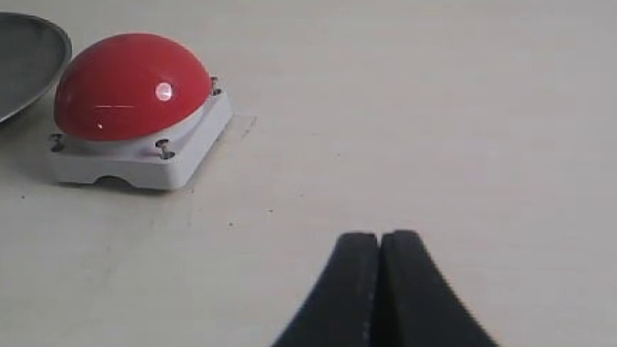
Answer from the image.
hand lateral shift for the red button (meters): left 0.133
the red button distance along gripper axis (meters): 0.275
